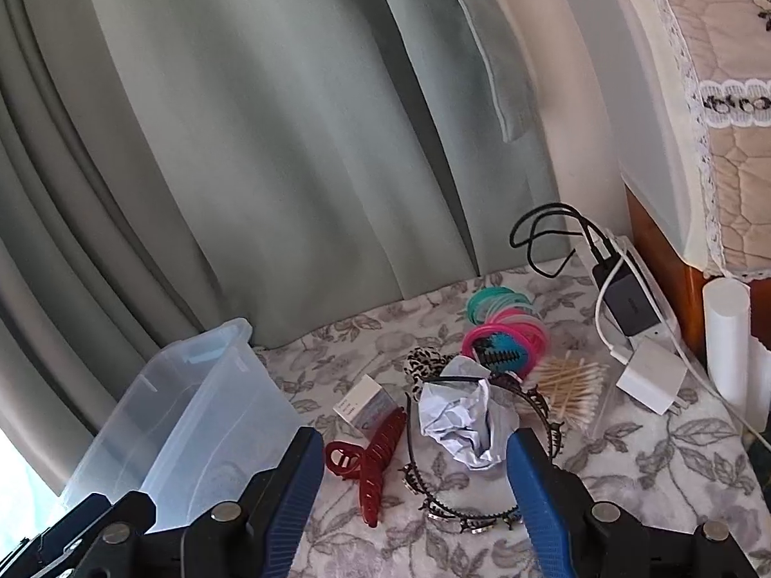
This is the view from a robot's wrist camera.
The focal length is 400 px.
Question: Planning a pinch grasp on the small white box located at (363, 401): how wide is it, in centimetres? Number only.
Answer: 4.4

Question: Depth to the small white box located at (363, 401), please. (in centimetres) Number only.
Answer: 34.4

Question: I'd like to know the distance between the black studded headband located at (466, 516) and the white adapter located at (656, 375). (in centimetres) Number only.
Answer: 18.3

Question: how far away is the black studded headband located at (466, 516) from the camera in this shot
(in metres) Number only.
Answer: 0.273

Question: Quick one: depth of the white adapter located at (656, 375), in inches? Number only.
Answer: 10.5

